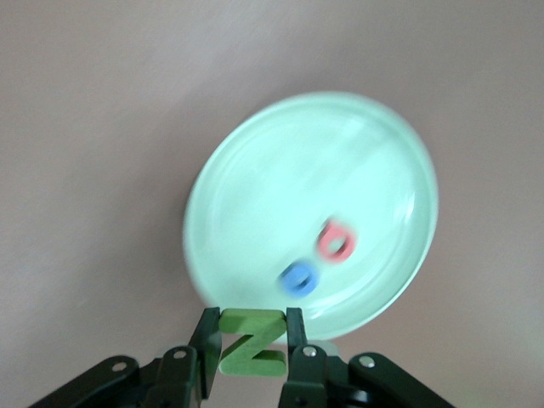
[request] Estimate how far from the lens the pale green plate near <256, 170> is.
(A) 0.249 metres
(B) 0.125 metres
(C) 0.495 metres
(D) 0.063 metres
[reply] (A)
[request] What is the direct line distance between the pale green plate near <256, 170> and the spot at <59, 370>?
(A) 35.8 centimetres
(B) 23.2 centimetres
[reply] (B)
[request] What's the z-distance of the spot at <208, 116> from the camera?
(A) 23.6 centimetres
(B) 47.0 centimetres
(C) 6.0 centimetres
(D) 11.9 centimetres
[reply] (A)
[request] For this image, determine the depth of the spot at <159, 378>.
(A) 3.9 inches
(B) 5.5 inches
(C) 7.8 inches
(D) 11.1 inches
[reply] (A)
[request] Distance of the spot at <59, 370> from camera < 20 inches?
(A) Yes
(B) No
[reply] (A)
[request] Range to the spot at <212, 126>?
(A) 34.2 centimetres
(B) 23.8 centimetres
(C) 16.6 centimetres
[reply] (B)
